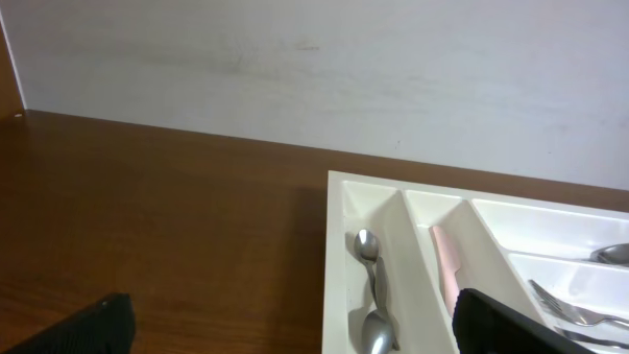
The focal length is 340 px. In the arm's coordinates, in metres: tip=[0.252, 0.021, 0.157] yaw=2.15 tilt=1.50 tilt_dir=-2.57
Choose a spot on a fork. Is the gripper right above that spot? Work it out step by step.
Fork: pixel (581, 316)
Spot straight below the gripper: below the image
Gap right in the image: about 0.298 m
Gap up in the image: about 0.156 m
Image right, in the arm's axes = (cos(yaw), sin(yaw)) = (cos(2.15), sin(2.15)) = (-0.547, 0.837)
Image up, in the arm's axes = (-sin(yaw), cos(yaw)) = (-0.837, -0.547)
Move = gap right * image right + gap up * image up = 0.298 * (-0.547, 0.837) + 0.156 * (-0.837, -0.547) = (-0.294, 0.164) m
Target = tip + move = (0.252, 0.021) + (-0.294, 0.164) = (-0.042, 0.185) m
Distance to move = sqrt((-0.294)^2 + 0.164^2) = 0.337 m
Lined up (within 0.02 m)? 0.337 >= 0.02, so no
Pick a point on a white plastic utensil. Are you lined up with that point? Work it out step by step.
White plastic utensil: pixel (449, 259)
Spot straight below the gripper: below the image
Gap right in the image: about 0.191 m
Gap up in the image: about 0.225 m
Image right, in the arm's axes = (cos(yaw), sin(yaw)) = (cos(2.15), sin(2.15)) = (-0.547, 0.837)
Image up, in the arm's axes = (-sin(yaw), cos(yaw)) = (-0.837, -0.547)
Move = gap right * image right + gap up * image up = 0.191 * (-0.547, 0.837) + 0.225 * (-0.837, -0.547) = (-0.293, 0.037) m
Target = tip + move = (0.252, 0.021) + (-0.293, 0.037) = (-0.041, 0.058) m
Distance to move = sqrt((-0.293)^2 + 0.037^2) = 0.295 m
Lined up (within 0.02 m)? 0.295 >= 0.02, so no
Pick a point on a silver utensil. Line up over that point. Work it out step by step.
Silver utensil: pixel (380, 340)
Spot straight below the gripper: below the image
Gap right in the image: about 0.085 m
Gap up in the image: about 0.108 m
Image right, in the arm's axes = (cos(yaw), sin(yaw)) = (cos(2.15), sin(2.15)) = (-0.547, 0.837)
Image up, in the arm's axes = (-sin(yaw), cos(yaw)) = (-0.837, -0.547)
Move = gap right * image right + gap up * image up = 0.085 * (-0.547, 0.837) + 0.108 * (-0.837, -0.547) = (-0.137, 0.012) m
Target = tip + move = (0.252, 0.021) + (-0.137, 0.012) = (0.115, 0.033) m
Distance to move = sqrt((-0.137)^2 + 0.012^2) = 0.138 m
Lined up before the move (within 0.02 m)? 0.138 >= 0.02, so no
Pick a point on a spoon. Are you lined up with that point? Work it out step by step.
Spoon: pixel (365, 244)
Spot straight below the gripper: below the image
Gap right in the image: about 0.092 m
Gap up in the image: about 0.221 m
Image right, in the arm's axes = (cos(yaw), sin(yaw)) = (cos(2.15), sin(2.15)) = (-0.547, 0.837)
Image up, in the arm's axes = (-sin(yaw), cos(yaw)) = (-0.837, -0.547)
Move = gap right * image right + gap up * image up = 0.092 * (-0.547, 0.837) + 0.221 * (-0.837, -0.547) = (-0.235, -0.044) m
Target = tip + move = (0.252, 0.021) + (-0.235, -0.044) = (0.017, -0.023) m
Distance to move = sqrt((-0.235)^2 + (-0.044)^2) = 0.239 m
Lined up (within 0.02 m)? 0.239 >= 0.02, so no
